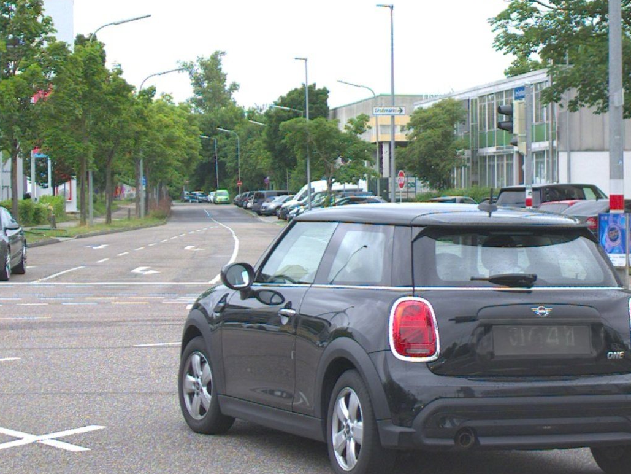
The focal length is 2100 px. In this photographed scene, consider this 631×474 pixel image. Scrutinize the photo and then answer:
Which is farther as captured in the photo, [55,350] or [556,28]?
[556,28]

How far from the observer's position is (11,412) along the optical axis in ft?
45.5

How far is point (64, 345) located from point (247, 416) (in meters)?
7.04

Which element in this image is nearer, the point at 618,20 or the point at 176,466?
the point at 176,466

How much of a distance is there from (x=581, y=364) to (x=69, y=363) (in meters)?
8.13

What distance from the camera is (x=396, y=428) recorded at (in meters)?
10.1

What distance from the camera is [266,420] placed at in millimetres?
12190

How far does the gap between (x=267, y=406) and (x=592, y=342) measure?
2484 millimetres

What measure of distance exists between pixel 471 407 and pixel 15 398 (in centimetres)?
553

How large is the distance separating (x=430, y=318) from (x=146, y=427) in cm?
376

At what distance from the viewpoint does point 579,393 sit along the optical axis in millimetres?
10053

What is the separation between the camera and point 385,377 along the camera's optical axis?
34.1ft

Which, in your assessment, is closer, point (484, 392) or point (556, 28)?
point (484, 392)

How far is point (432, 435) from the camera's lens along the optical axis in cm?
983

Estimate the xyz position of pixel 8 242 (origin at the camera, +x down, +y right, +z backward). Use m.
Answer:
(0.10, -5.62, -38.43)

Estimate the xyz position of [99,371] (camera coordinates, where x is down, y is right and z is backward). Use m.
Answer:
(1.07, -1.73, -16.83)

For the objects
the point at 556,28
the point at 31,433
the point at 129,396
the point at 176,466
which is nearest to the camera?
the point at 176,466

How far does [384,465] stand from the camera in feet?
33.7

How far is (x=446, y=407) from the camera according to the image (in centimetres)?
984

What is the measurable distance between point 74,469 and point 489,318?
8.56 ft

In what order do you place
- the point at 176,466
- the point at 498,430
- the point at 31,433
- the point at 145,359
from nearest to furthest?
the point at 498,430, the point at 176,466, the point at 31,433, the point at 145,359

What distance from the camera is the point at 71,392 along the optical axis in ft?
50.1

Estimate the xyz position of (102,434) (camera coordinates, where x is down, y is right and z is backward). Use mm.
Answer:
(1203, -1313, -12896)
